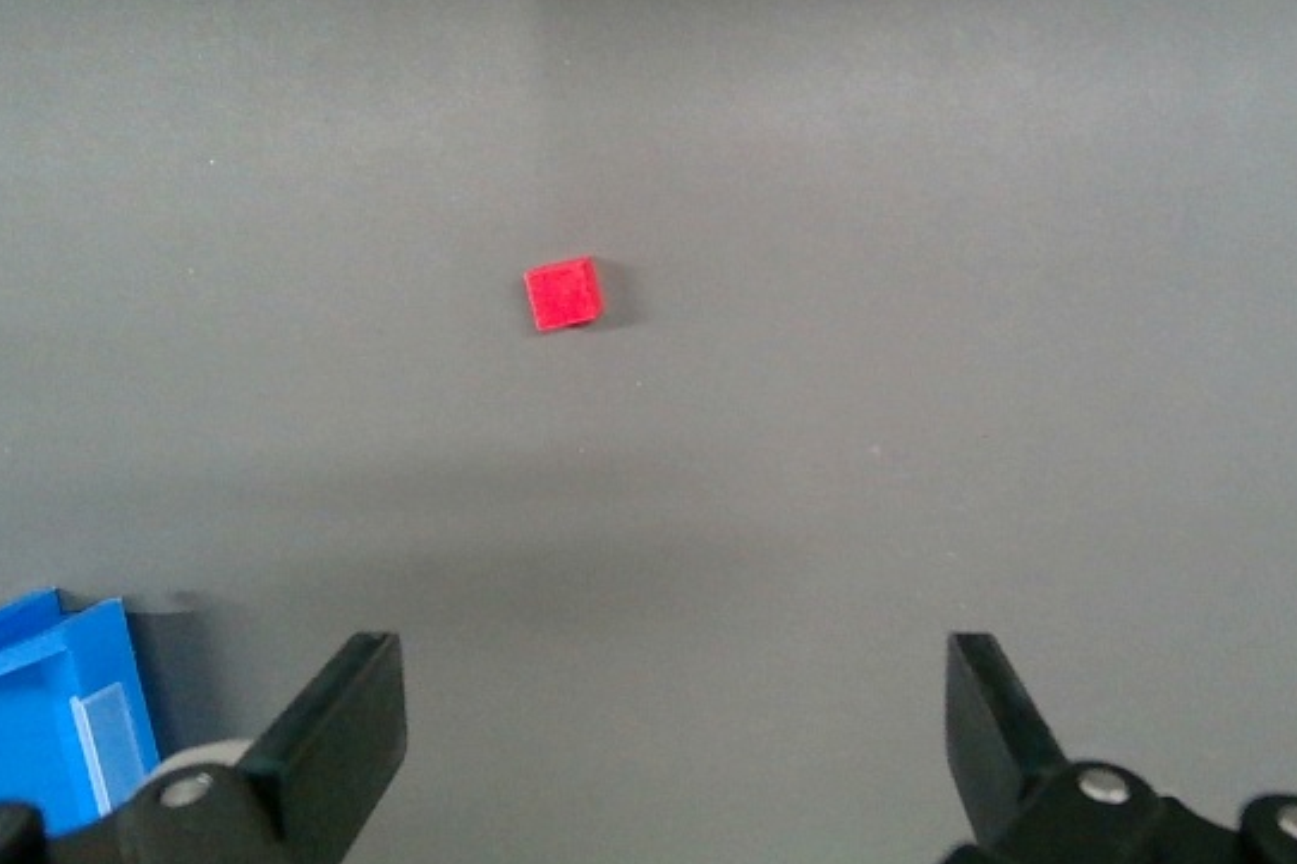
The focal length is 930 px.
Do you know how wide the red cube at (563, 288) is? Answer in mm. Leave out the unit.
41

